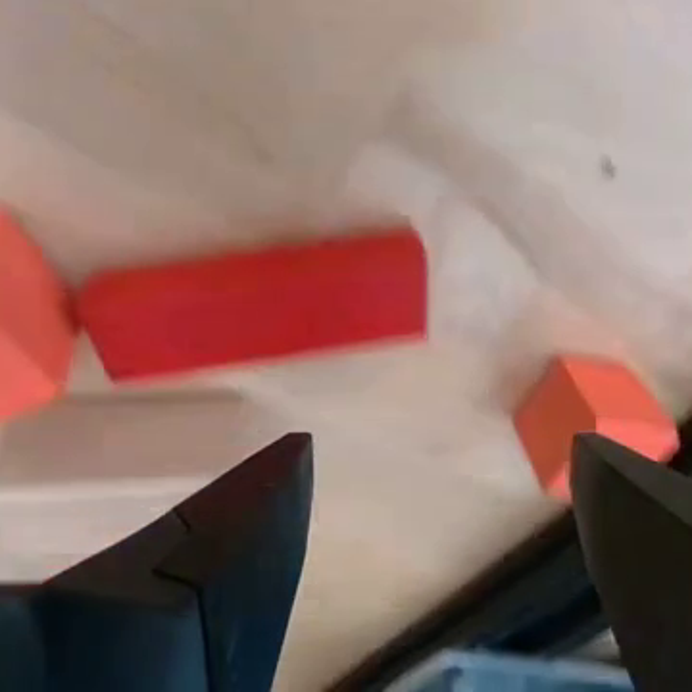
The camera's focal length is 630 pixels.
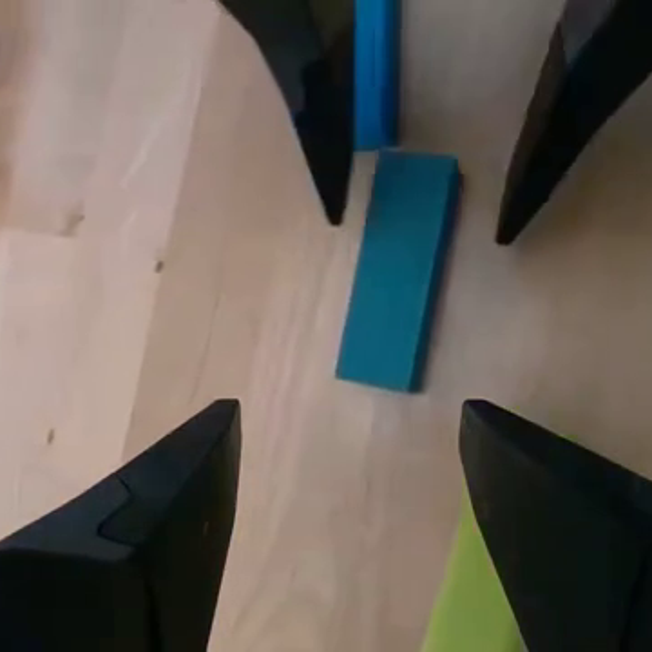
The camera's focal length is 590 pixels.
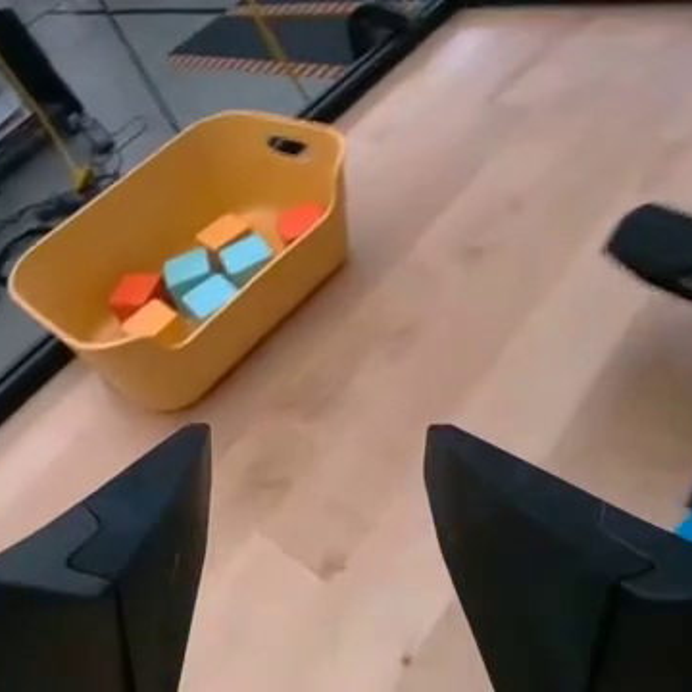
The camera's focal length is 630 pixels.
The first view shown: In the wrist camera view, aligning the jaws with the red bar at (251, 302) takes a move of 1.6 inches left and 0.7 inches up.
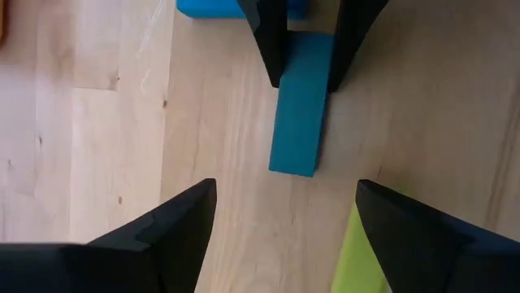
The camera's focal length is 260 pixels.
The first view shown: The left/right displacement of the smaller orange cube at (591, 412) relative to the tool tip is 1.9 inches right.
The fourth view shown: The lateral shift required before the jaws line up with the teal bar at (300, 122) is 0.4 inches right.
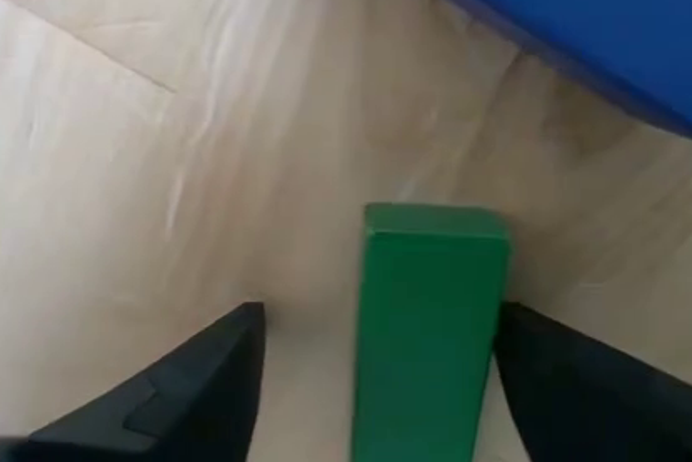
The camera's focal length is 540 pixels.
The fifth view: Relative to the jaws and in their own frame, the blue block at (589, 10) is 0.9 inches right, 2.3 inches up and 1.0 inches back.
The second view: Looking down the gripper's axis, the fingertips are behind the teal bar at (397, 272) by 3.1 inches.
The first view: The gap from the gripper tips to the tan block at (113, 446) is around 3.5 inches.
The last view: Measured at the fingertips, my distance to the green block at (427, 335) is 0.7 inches.
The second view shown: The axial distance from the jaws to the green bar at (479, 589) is 1.2 inches.
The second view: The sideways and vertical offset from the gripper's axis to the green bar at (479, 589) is 1.6 inches right and 2.6 inches down.
